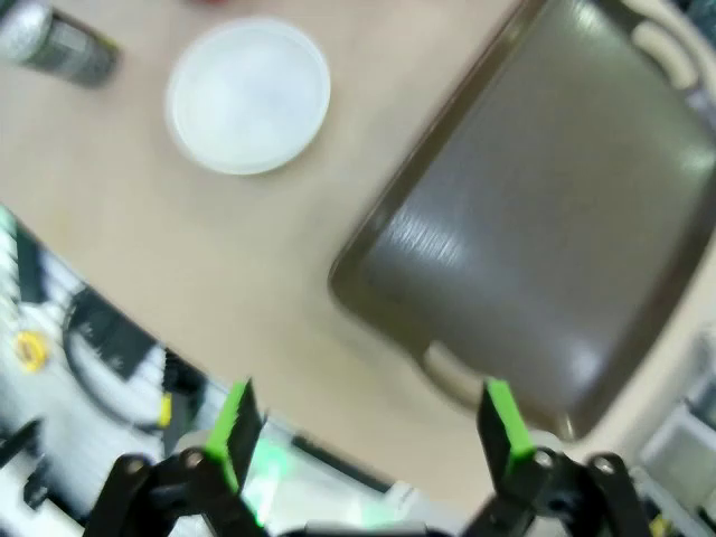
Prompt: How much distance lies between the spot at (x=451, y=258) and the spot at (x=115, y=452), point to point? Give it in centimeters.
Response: 57.2 centimeters.

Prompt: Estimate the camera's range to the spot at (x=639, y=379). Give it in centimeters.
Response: 33.7 centimeters.

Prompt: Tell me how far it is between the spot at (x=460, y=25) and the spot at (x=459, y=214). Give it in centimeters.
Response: 15.8 centimeters.

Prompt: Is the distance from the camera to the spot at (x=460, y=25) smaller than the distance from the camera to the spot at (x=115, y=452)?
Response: Yes.

